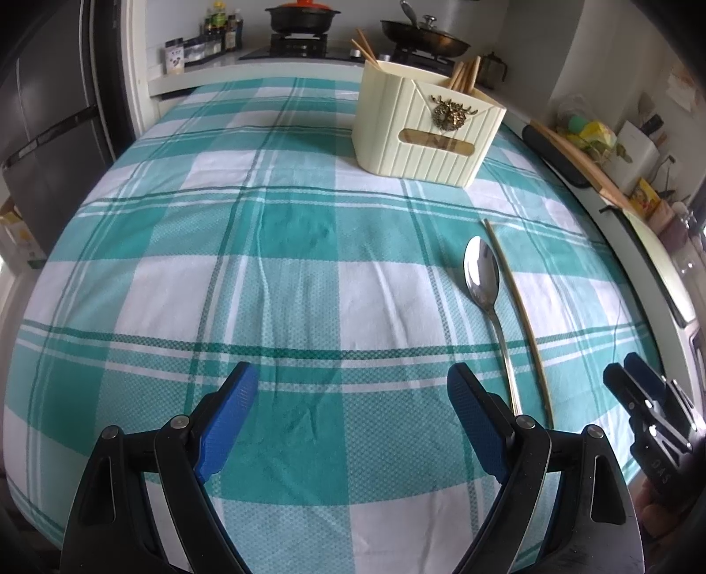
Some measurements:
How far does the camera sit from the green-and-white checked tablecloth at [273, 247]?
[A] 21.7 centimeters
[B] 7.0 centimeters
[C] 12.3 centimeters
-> A
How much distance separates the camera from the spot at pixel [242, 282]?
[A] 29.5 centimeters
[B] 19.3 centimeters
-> B
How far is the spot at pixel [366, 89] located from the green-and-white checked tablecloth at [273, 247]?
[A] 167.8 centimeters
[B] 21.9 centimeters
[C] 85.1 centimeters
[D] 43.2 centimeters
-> B
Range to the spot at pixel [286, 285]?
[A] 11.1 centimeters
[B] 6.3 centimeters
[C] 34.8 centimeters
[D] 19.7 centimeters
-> D
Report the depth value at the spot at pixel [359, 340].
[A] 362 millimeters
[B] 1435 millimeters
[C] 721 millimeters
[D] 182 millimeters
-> D
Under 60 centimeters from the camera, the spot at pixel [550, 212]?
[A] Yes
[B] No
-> A
